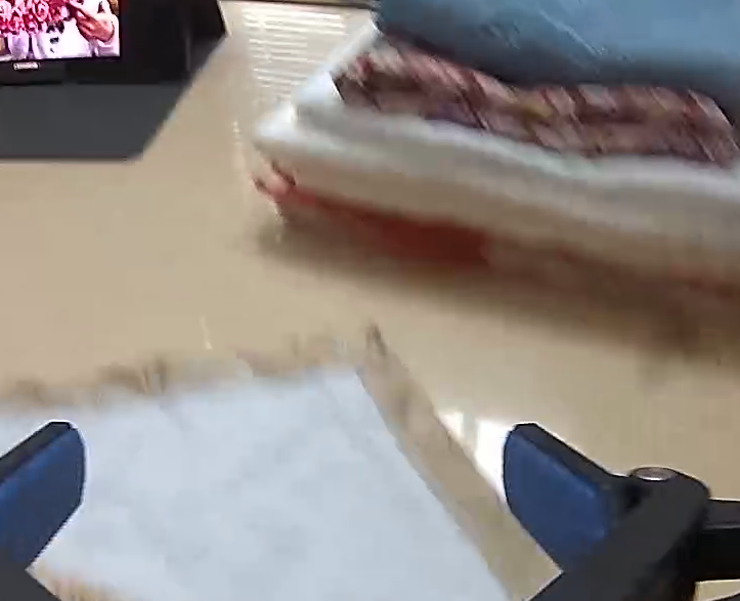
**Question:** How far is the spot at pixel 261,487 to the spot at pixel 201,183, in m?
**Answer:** 0.220 m.

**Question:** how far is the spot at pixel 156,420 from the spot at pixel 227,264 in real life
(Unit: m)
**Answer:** 0.104 m.

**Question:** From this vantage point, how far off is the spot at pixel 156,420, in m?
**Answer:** 0.315 m.

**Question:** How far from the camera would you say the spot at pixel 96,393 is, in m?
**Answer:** 0.327 m.

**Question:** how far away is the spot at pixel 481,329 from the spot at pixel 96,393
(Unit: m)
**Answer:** 0.177 m.

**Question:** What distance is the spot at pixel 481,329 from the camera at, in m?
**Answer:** 0.347 m.

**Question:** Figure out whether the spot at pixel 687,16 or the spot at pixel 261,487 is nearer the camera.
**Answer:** The spot at pixel 261,487.

